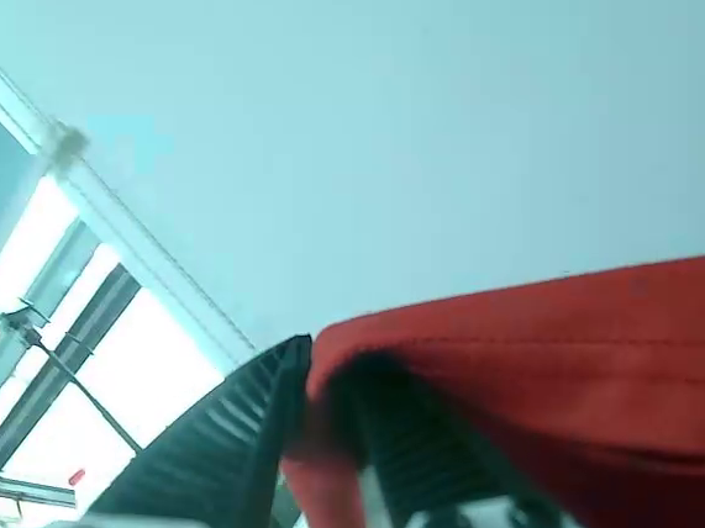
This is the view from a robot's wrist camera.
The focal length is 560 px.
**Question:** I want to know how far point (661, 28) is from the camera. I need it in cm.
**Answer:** about 48.9 cm

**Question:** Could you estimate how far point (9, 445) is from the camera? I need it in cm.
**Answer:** about 233.7 cm

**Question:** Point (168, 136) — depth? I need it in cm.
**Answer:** about 66.3 cm

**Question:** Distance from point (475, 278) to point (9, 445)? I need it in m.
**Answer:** about 2.457 m

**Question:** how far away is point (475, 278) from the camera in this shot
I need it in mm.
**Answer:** about 596 mm

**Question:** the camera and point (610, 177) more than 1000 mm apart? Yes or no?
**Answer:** no

